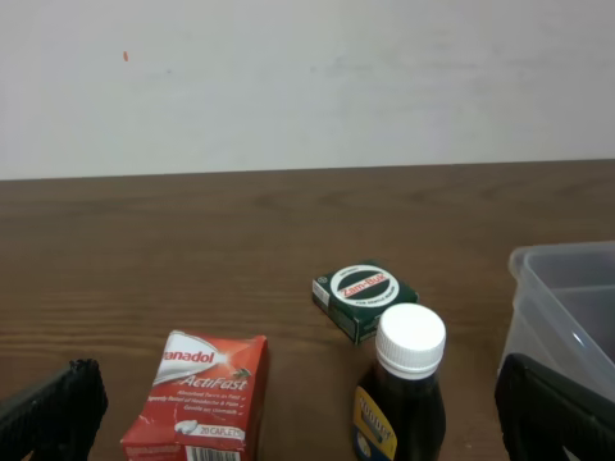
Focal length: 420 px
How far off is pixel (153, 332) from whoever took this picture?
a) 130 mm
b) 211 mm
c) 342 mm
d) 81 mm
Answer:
c
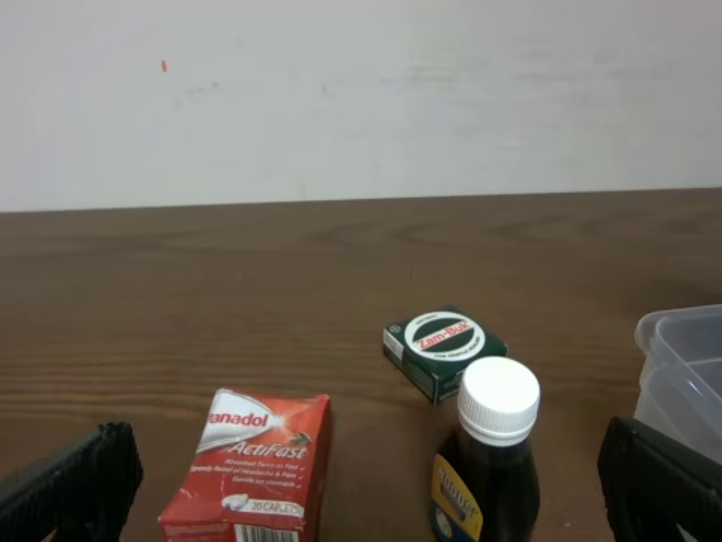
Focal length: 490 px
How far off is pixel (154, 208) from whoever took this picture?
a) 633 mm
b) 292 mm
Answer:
a
